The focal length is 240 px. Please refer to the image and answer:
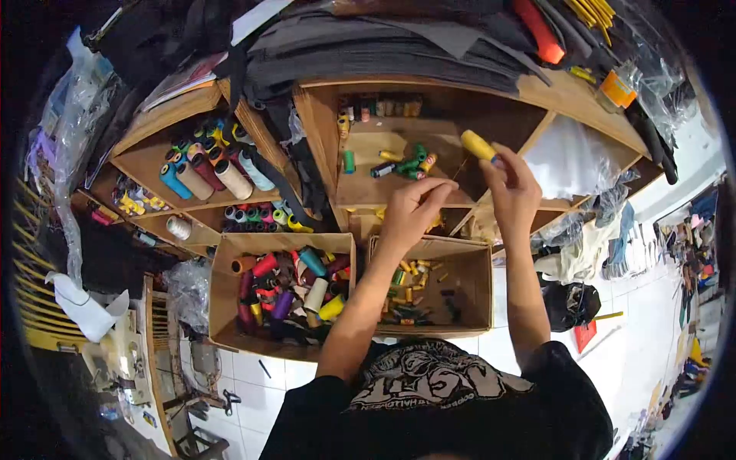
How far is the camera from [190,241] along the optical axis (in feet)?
2.856

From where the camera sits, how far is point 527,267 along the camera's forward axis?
0.902 ft

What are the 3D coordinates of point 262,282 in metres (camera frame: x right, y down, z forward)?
(-0.399, 0.168, 0.770)

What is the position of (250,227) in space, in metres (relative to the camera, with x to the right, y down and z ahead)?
(-0.394, -0.029, 0.686)

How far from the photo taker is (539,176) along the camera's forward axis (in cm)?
37.6

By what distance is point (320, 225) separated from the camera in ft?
1.823

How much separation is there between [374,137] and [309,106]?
314mm

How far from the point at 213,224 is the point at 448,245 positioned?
0.791 meters

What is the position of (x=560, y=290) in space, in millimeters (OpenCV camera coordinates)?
(1326, 382, 1243)

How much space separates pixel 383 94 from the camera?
51.9cm

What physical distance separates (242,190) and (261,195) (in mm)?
61

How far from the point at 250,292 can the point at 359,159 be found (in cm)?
60.2

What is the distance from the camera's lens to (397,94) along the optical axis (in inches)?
20.17

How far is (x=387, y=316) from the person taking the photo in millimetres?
859

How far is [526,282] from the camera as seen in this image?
0.277 metres

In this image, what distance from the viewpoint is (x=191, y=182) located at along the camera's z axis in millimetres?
436
